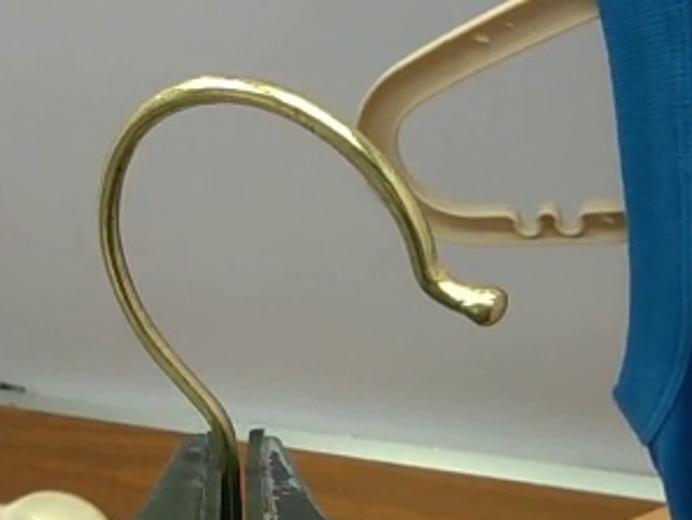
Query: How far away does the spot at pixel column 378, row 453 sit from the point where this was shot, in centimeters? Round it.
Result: 77 centimeters.
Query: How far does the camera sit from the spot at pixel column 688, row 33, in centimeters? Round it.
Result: 28 centimeters.
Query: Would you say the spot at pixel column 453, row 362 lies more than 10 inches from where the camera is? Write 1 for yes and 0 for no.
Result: 1
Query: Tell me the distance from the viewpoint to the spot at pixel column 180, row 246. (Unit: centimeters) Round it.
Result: 76 centimeters.
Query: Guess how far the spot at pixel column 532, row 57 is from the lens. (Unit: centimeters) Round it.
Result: 56 centimeters.
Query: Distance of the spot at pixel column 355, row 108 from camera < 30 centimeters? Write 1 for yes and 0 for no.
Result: 0
